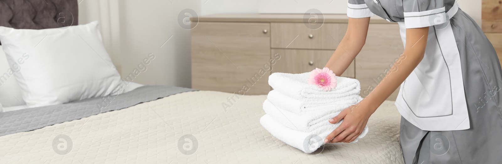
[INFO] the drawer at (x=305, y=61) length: 0.50 m
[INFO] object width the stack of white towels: 0.30 m
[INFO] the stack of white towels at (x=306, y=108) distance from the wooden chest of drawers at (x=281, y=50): 2.00 m
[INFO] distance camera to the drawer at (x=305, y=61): 3.65 m
